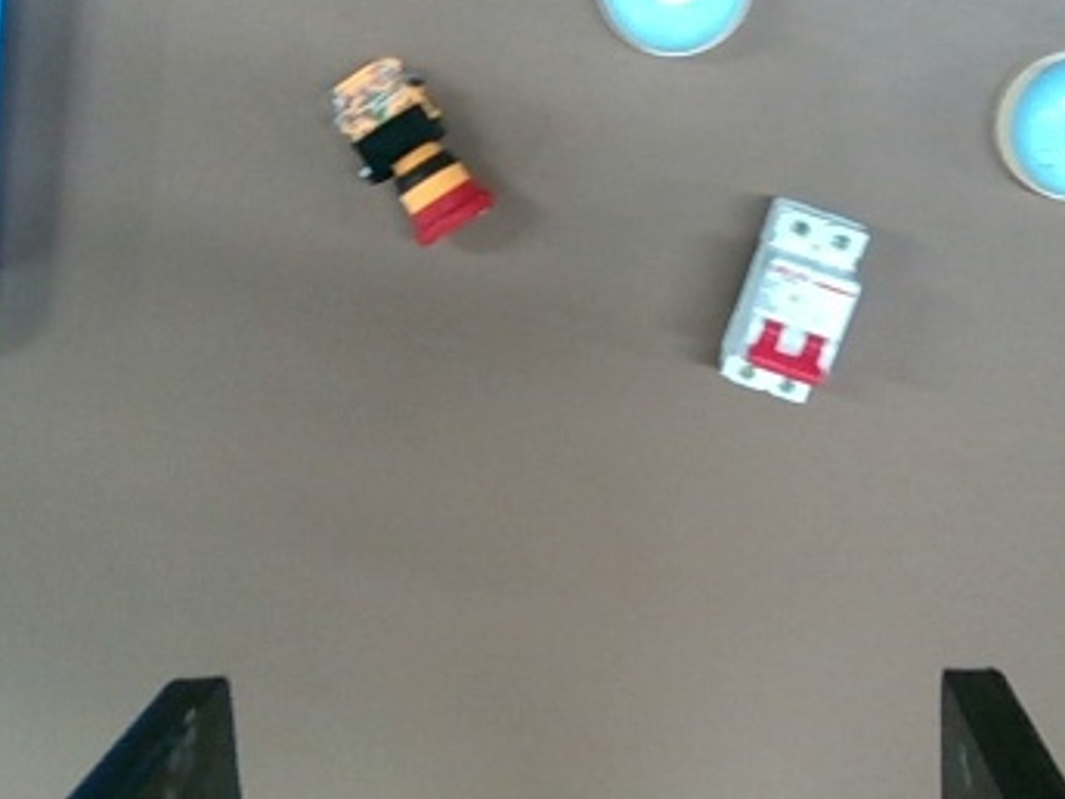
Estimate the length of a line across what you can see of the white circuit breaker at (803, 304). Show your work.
True size: about 4.4 cm
Endpoints: (746, 284), (851, 321)
Size in the image = sqrt((851 - 746)^2 + (321 - 284)^2) = 111 px
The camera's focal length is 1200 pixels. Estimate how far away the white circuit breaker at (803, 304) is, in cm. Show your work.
Depth = focal length * true size / size in the image = 1200 * 4.4 / 111 = 47.6 cm
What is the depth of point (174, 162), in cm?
53.2
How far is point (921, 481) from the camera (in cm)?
55.2
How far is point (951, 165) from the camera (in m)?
0.520
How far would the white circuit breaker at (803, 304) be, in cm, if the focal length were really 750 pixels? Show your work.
Depth = focal length * true size / size in the image = 750 * 4.4 / 111 = 29.7 cm
